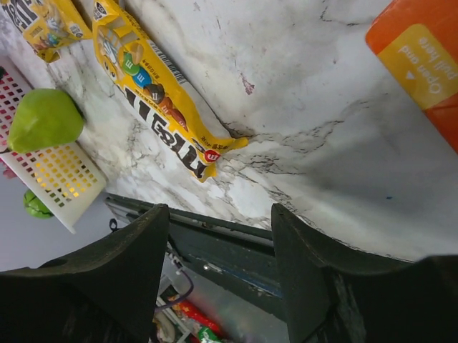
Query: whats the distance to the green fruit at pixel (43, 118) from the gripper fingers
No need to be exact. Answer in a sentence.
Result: I estimate 30 cm.
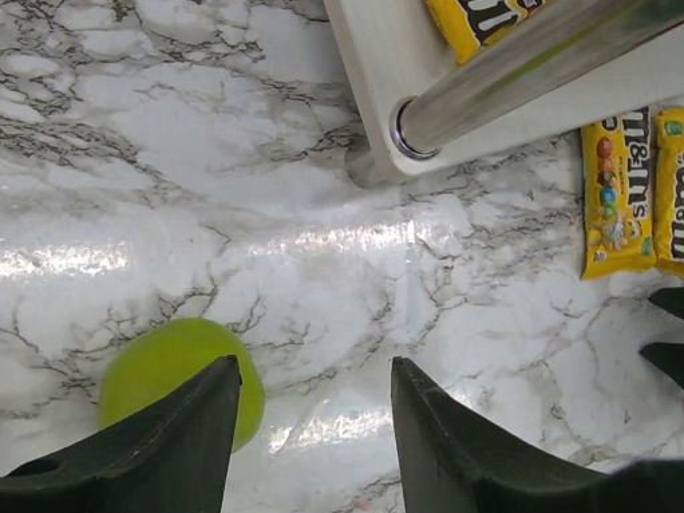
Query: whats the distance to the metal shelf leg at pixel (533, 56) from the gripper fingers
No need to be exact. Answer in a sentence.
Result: I estimate 12 cm.
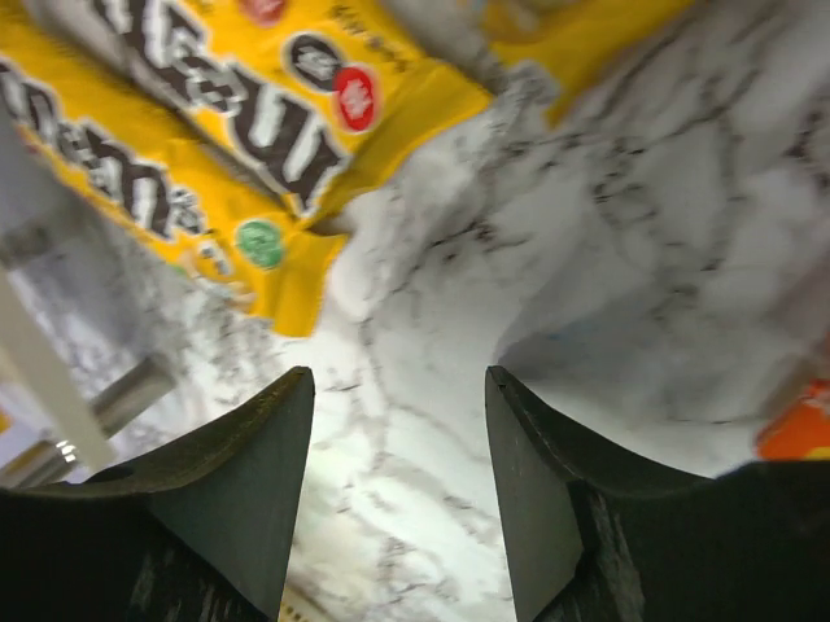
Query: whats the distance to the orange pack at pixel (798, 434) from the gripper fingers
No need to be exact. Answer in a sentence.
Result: I estimate 10 cm.
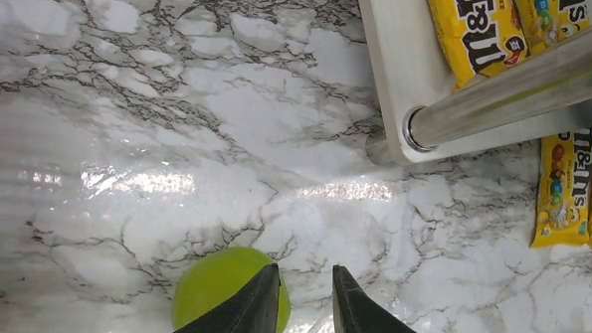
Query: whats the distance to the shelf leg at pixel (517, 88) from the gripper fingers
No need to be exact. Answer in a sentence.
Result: I estimate 13 cm.
